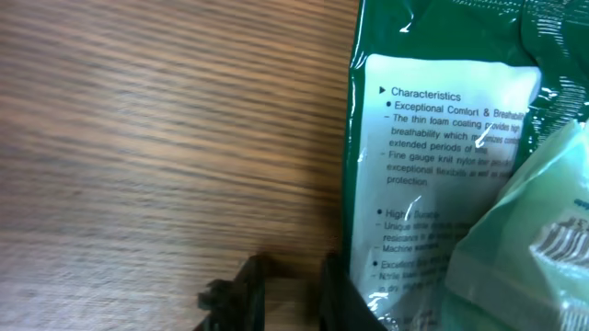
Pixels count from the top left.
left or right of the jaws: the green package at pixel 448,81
Right
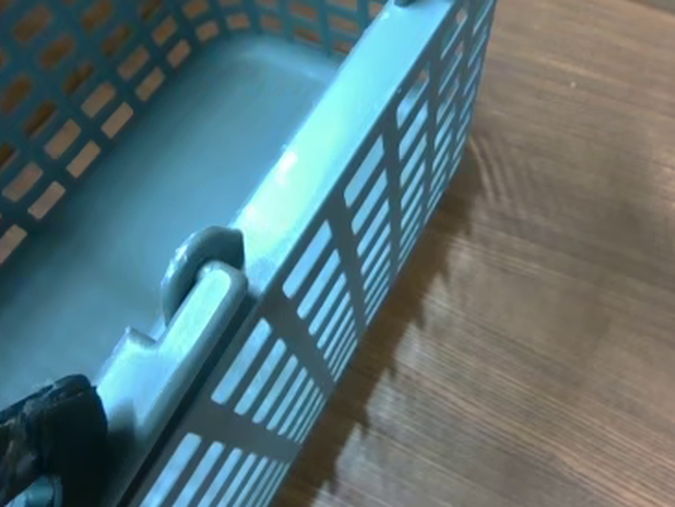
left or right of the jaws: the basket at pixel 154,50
Left
